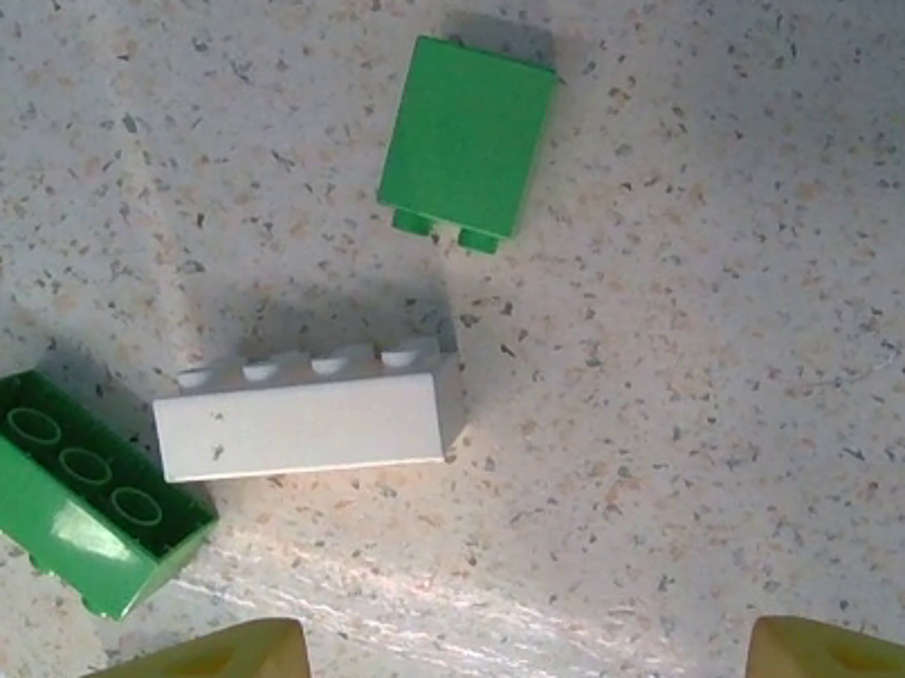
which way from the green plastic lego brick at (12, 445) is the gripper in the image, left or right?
Right
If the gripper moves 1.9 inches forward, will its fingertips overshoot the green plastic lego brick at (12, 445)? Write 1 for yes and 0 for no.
0
